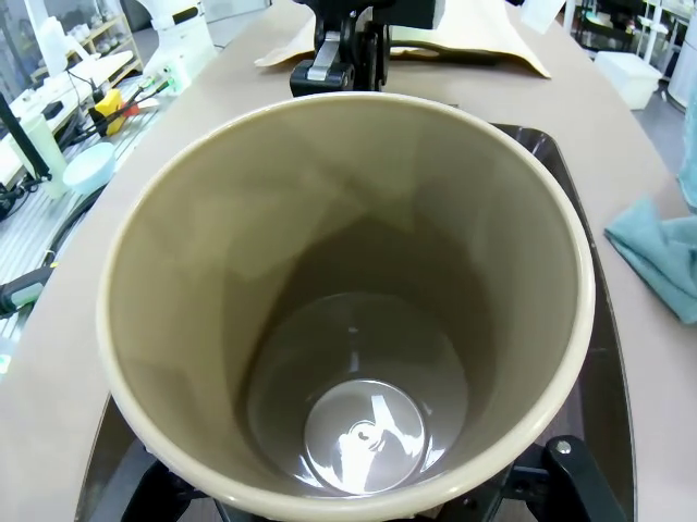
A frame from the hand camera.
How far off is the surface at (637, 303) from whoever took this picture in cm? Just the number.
22.5
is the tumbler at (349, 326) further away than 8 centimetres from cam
Yes
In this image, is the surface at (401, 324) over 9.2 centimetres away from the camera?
Yes
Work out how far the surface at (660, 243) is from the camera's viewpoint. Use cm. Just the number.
23.6
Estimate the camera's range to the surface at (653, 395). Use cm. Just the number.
18.6
